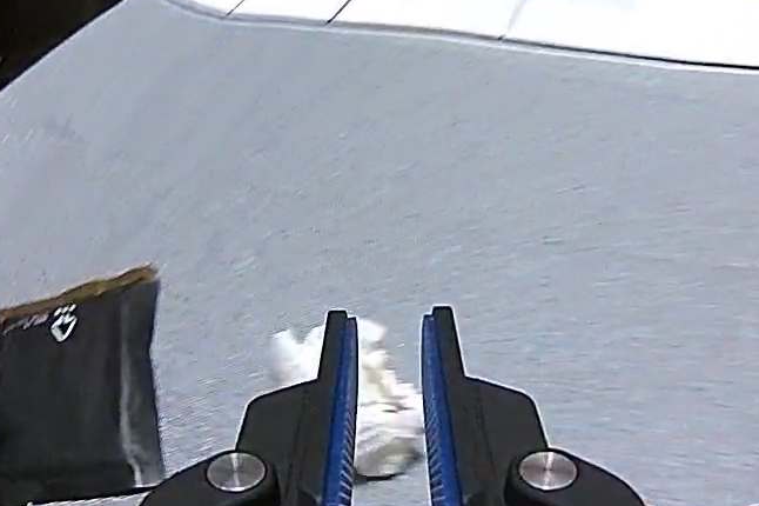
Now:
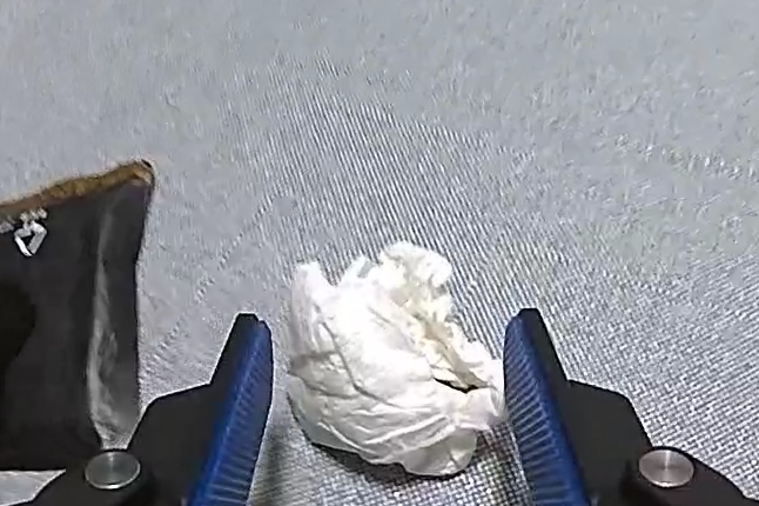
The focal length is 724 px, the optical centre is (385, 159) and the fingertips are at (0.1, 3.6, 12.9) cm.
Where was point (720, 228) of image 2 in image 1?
[600, 296]
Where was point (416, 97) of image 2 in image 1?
[356, 211]
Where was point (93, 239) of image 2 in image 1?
[115, 323]
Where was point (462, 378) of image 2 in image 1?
[394, 404]
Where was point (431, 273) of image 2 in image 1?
[368, 334]
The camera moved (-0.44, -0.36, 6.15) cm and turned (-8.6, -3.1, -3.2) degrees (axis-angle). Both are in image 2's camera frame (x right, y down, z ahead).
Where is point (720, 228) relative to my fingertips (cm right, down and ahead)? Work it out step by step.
Same point in image 1: (600, 296)
Lens distortion: too large to triangulate
Depth ≈ 15.7 cm
Right of the camera ≈ 7.9 cm
Down from the camera ≈ 1.6 cm
Offset = (right, down, depth) − fingertips = (7.9, 1.6, 15.7) − (0.1, 3.6, 12.9) = (7.8, -2.0, 2.8) cm
If I closed now, would that point be between the fingertips? no
